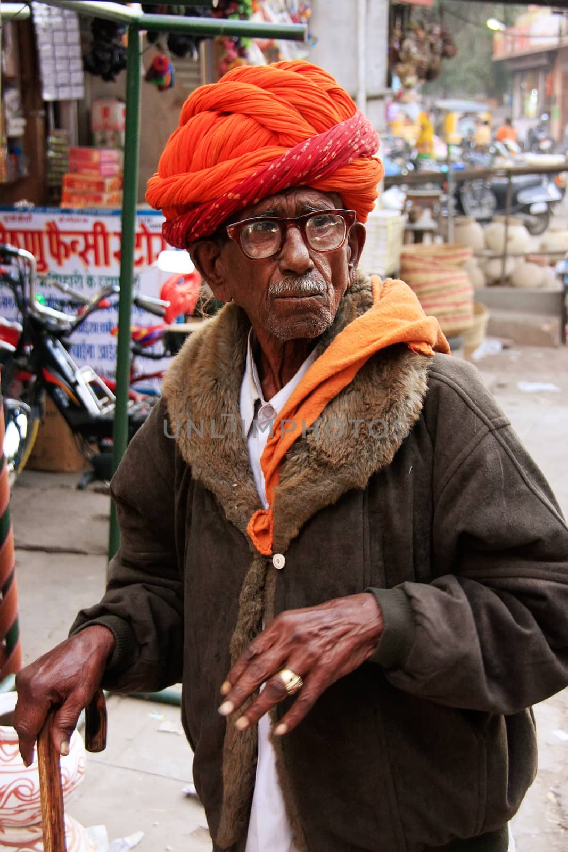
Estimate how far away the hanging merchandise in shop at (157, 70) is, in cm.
527.3
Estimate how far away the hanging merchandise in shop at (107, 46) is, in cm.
512.1
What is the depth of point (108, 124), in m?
5.78
